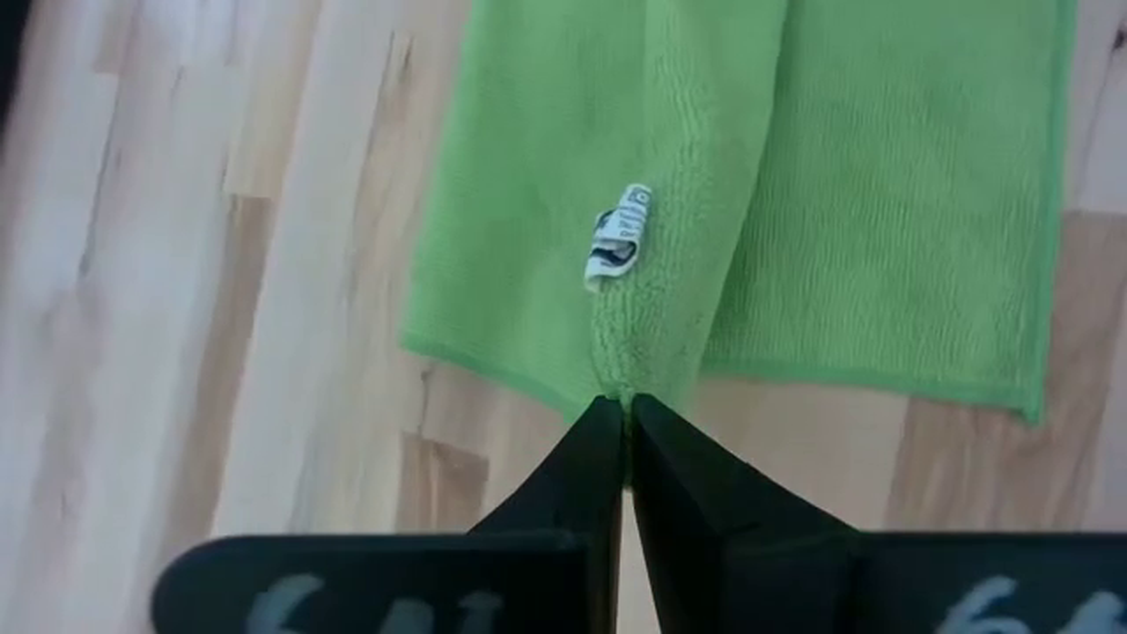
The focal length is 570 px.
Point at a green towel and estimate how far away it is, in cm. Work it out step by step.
Position in the image: (835, 129)
Edge pixels: (428, 201), (1057, 210)
Apparent size = sqrt((1057 - 428)**2 + (210 - 201)**2) = 629 px
True size ~ 20.5 cm
Distance = focal length * true size / apparent size = 570 * 20.5 / 629 = 18.6 cm
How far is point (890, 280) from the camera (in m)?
0.172
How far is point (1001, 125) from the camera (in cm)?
16.7
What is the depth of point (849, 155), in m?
0.177
